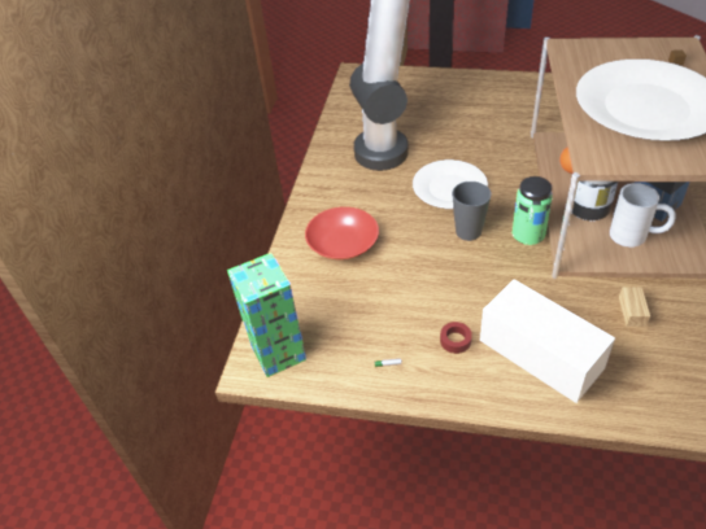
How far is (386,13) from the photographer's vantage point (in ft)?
4.028

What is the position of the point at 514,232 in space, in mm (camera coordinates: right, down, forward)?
(302, -59, 1271)

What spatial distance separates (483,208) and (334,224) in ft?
0.963

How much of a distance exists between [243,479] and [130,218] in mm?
879

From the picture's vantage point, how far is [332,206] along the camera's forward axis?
1.384m

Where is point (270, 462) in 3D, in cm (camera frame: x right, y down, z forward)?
(-22.1, 53.2, 185.6)

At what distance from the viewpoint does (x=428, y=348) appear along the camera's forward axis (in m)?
1.129

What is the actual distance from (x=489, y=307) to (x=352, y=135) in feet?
2.073

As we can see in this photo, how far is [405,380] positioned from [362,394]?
0.072 m

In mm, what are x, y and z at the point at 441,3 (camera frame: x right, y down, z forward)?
(302, -887, 2307)

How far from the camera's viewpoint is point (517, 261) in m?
1.247

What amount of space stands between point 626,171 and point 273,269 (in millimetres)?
560

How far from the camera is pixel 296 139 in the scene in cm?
284.3

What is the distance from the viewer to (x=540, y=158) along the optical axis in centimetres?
142.3

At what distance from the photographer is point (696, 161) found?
1046 millimetres

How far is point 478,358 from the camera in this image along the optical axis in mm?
1107

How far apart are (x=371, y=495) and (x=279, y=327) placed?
2.939 feet

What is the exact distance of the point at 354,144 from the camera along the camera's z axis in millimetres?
1464
